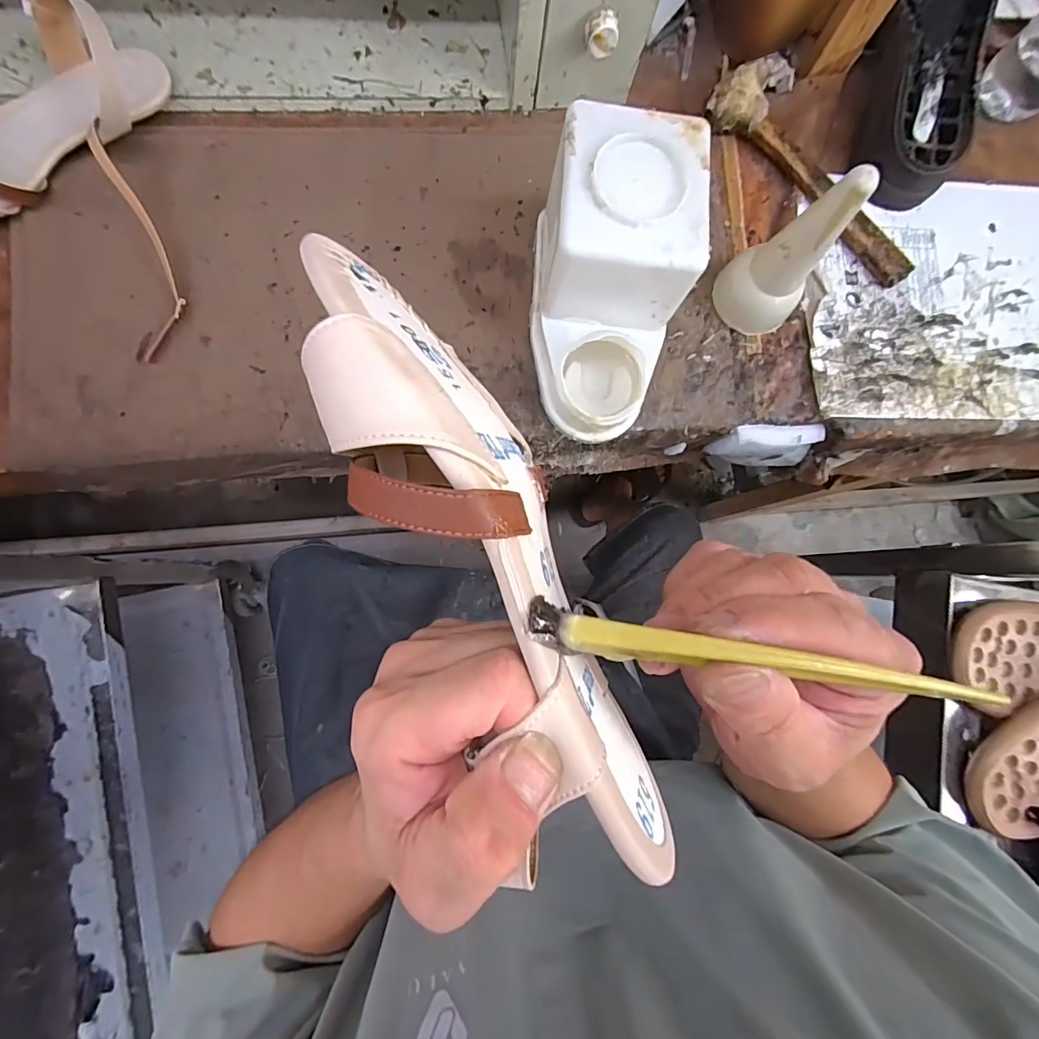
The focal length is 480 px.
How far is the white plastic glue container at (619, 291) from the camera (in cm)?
36.4
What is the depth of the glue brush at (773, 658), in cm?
13.2
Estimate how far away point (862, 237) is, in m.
0.425
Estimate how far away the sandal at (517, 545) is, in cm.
14.9
